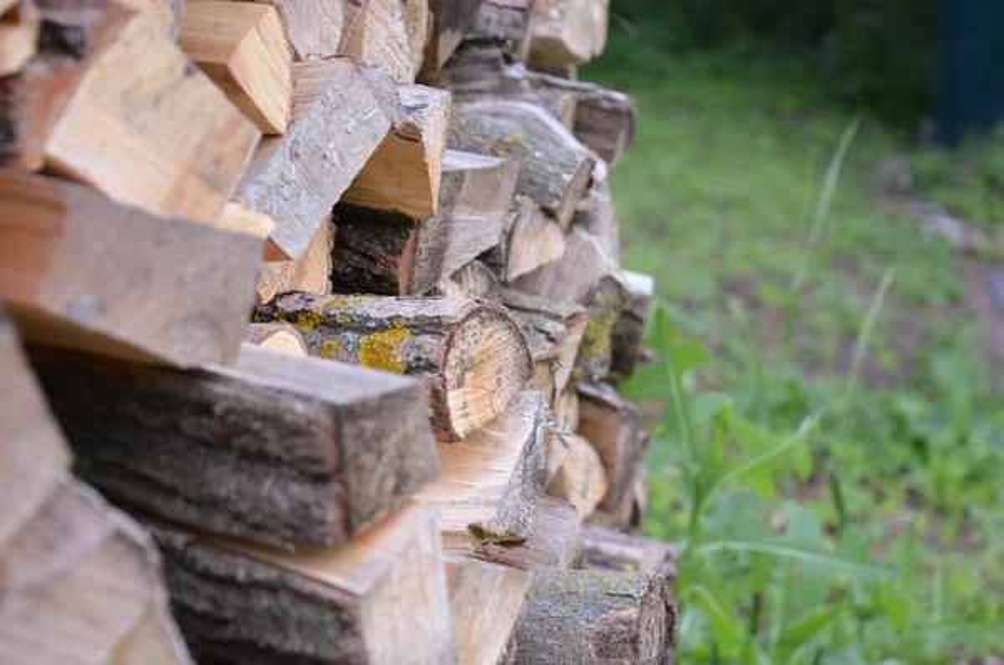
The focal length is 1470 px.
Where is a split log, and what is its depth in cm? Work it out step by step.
Location: (248, 443)
Edge pixels: (61, 419), (435, 463)
Size in pixels = √((435 - 61)² + (463 - 419)²) = 377 px
Real size ≈ 27.0 cm
Distance = focal length · real size / size in pixels = 1470 · 27.0 / 377 = 105.3 cm
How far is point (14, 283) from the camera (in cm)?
93.9
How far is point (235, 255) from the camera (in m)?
1.043
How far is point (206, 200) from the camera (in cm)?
113.5
